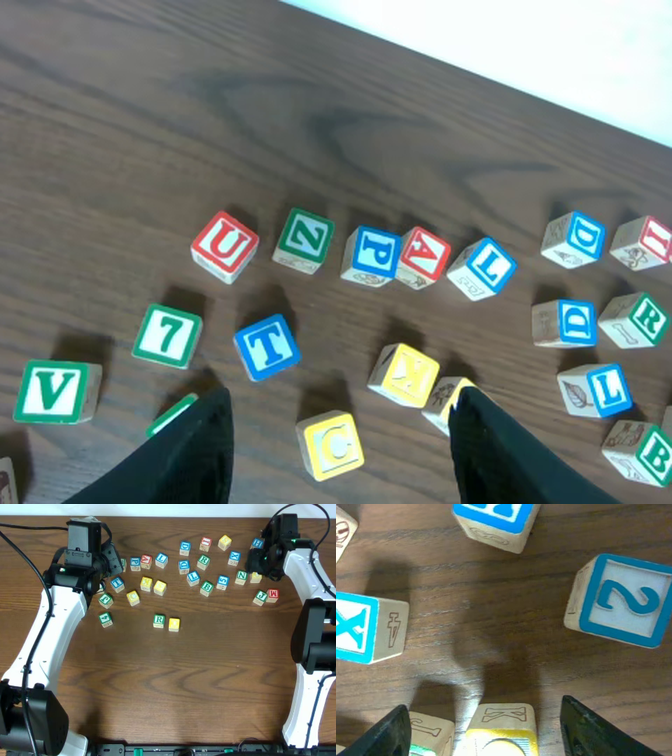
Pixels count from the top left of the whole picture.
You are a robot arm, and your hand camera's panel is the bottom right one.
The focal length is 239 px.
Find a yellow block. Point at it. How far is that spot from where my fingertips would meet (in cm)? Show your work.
Where the fingertips would meet: pixel (477, 722), depth ≈ 9.5 cm
Yellow block: pixel (497, 738), depth ≈ 10.1 cm
Ahead = object depth - fingertip depth = 10.1 - 9.5 = 0.6 cm
Right of the fingertips ≈ 0.9 cm
Down from the fingertips ≈ 0.9 cm
Straight-line distance = √(ahead² + right² + down²) = √(0.6² + 0.9² + 0.9²) = 1.4 cm
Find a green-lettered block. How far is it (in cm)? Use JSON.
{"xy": [425, 742], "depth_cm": 11.0}
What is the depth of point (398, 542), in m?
0.136
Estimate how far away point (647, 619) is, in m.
0.087
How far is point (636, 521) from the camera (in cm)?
11.5
